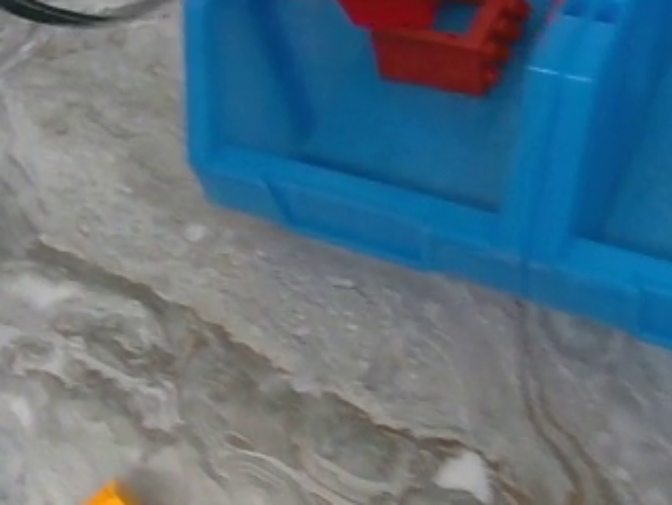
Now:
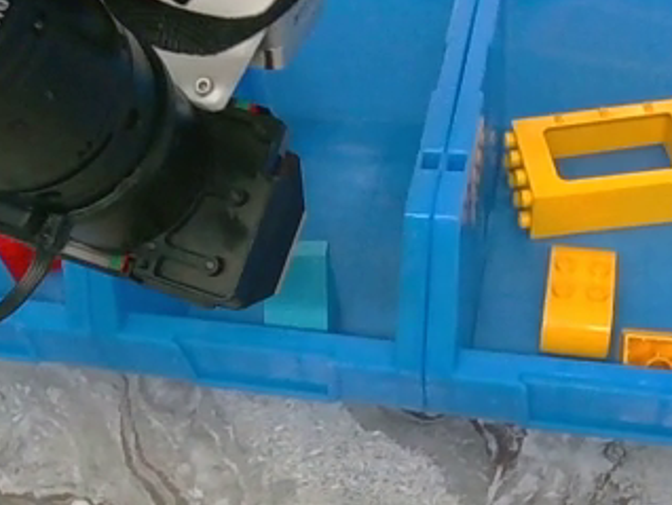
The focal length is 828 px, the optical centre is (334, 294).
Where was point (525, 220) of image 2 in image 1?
out of view
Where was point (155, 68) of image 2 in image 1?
moved
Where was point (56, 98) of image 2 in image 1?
moved
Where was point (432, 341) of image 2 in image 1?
out of view
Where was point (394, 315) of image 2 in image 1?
out of view
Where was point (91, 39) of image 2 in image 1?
moved
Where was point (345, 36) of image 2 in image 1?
out of view
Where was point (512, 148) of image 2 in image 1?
out of view
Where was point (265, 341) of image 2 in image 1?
out of view
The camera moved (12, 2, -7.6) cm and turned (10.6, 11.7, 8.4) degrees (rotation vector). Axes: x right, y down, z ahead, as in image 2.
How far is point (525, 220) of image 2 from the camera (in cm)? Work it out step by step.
Same point in image 1: out of view, so can't triangulate
Depth ≈ 44.5 cm
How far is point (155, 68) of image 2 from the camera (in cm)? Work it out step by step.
Same point in image 1: it moved, so can't triangulate
Depth ≈ 23.2 cm
